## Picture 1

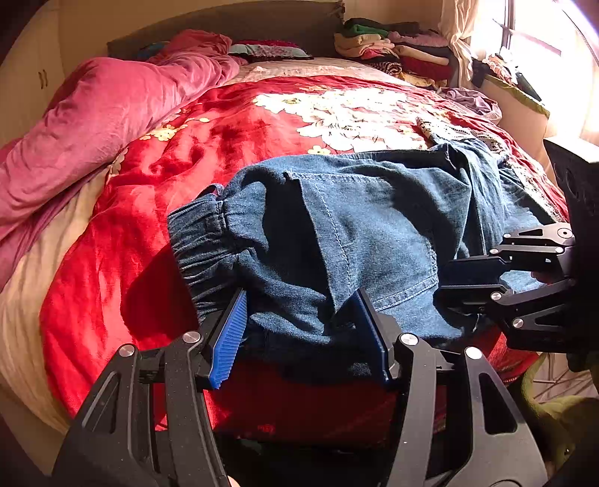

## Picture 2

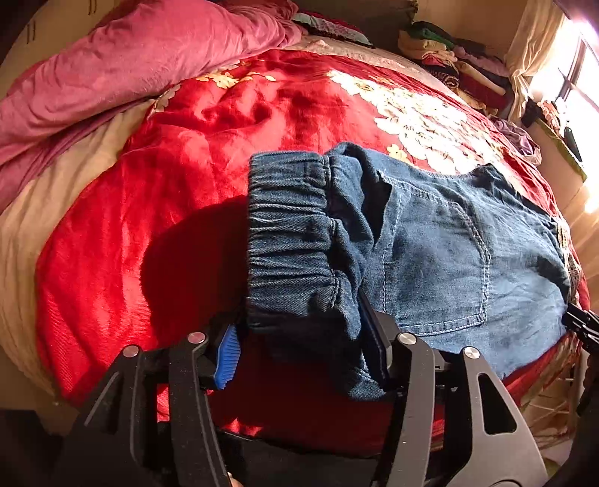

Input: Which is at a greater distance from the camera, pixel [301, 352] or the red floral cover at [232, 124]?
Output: red floral cover at [232, 124]
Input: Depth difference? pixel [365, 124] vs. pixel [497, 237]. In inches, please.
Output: 3.3
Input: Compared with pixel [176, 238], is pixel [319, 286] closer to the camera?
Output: Yes
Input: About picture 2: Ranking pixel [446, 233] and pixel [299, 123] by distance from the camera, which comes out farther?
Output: pixel [299, 123]
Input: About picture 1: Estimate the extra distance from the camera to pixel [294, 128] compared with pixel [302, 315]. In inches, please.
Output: 6.6
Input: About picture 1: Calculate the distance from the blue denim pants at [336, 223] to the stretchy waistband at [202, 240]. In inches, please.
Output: 2.9
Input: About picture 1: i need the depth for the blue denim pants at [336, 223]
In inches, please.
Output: 5.1
